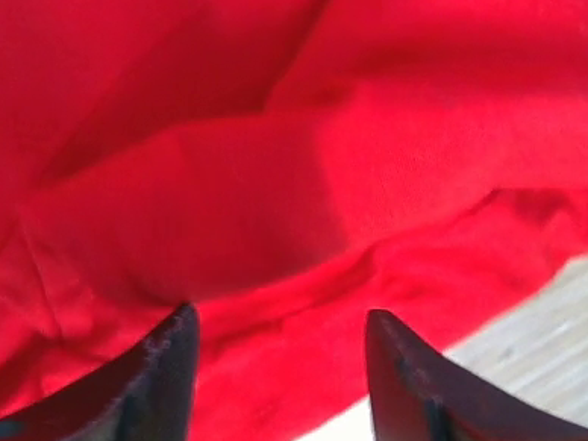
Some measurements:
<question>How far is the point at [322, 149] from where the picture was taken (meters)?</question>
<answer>0.133 m or so.</answer>
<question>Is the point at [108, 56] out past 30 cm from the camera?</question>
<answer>nope</answer>
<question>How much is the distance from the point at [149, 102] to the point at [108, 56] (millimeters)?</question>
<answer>My estimate is 15 mm.</answer>
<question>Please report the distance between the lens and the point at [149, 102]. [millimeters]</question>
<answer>Approximately 152 mm.</answer>
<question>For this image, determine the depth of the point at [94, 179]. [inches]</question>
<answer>The camera is 5.4 in from the point at [94, 179].</answer>
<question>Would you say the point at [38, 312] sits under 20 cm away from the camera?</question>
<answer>yep</answer>
